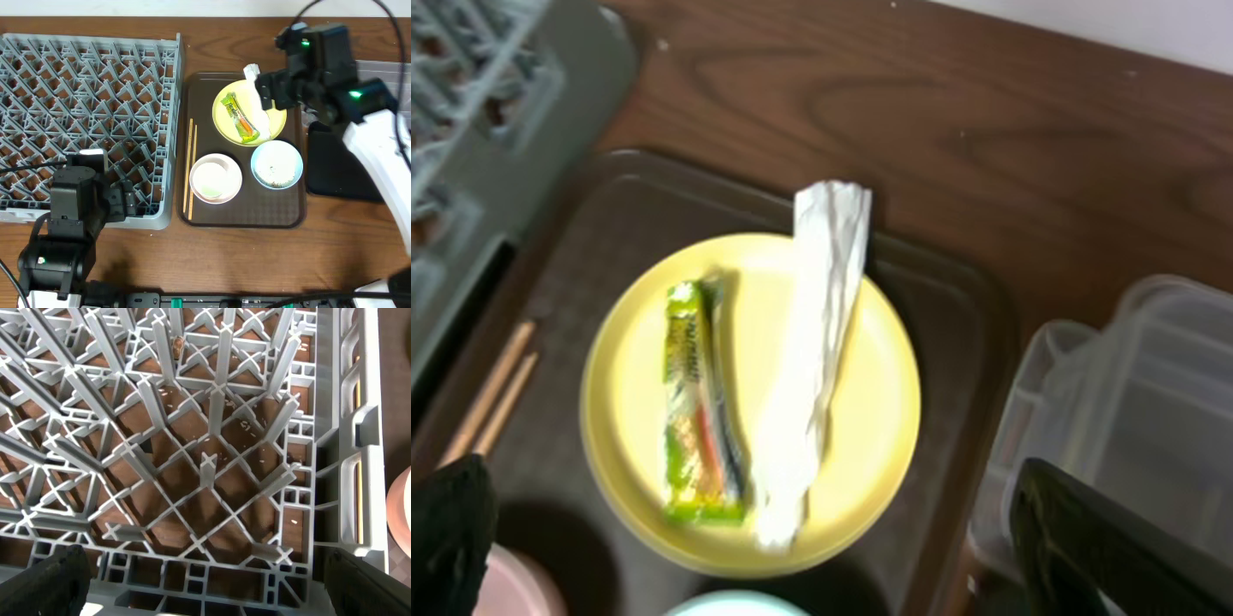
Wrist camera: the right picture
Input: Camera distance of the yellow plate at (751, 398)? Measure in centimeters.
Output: Approximately 32.7 cm.
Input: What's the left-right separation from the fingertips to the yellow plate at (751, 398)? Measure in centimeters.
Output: 0.2 cm right.
